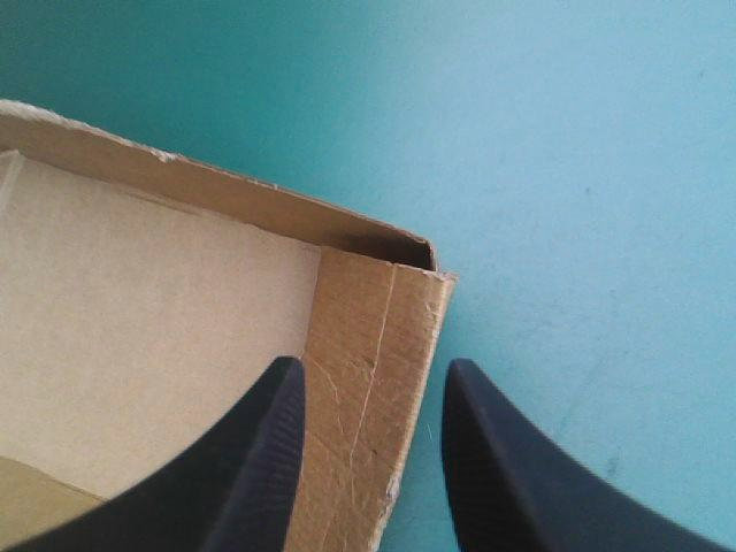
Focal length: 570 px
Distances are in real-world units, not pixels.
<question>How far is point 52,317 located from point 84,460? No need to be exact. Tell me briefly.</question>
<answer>Looks like 9 centimeters.</answer>
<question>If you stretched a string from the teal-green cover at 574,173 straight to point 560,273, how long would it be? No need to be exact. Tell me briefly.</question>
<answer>About 6 centimeters.</answer>
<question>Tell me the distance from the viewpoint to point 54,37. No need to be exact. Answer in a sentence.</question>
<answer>That's 38 centimeters.</answer>
